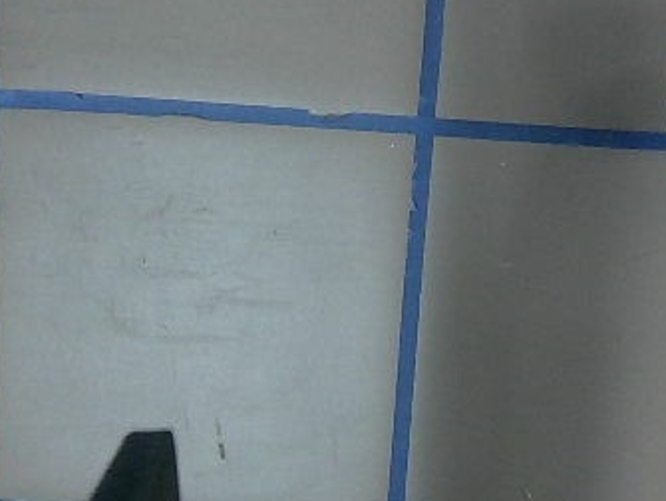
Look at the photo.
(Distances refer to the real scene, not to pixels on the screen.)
Euclidean distance point [267, 494] to point [138, 354] - 0.11 metres.
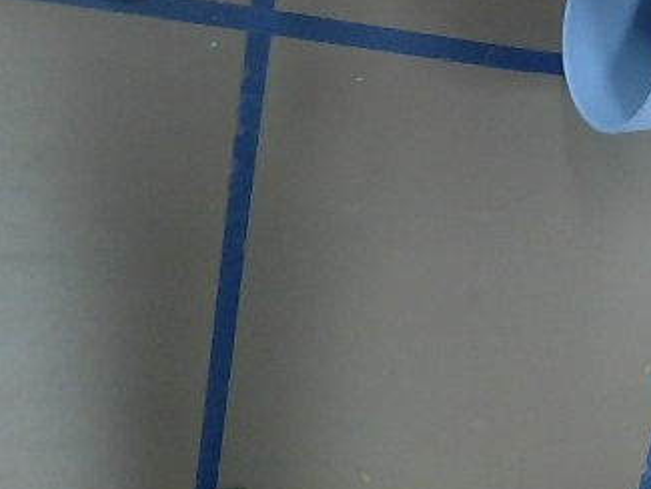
Euclidean distance point [207, 17] to point [515, 471] - 0.27 metres.
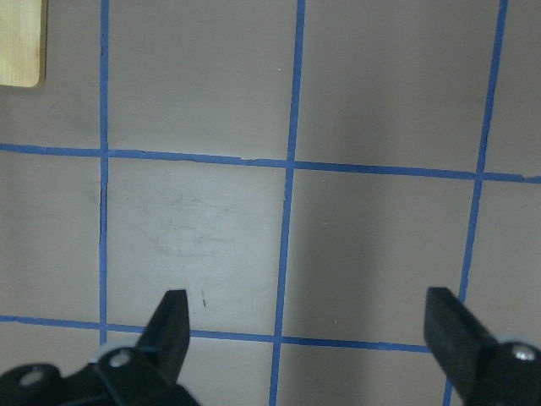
Euclidean distance point [352, 106] to point [234, 148] - 0.15 metres.
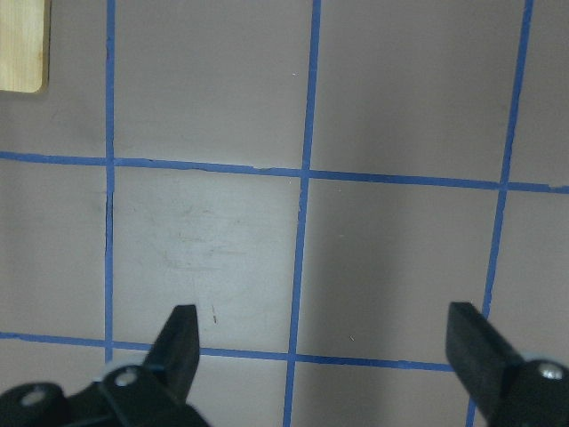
Euclidean distance point [226, 34] to point [63, 247] - 0.33 metres.
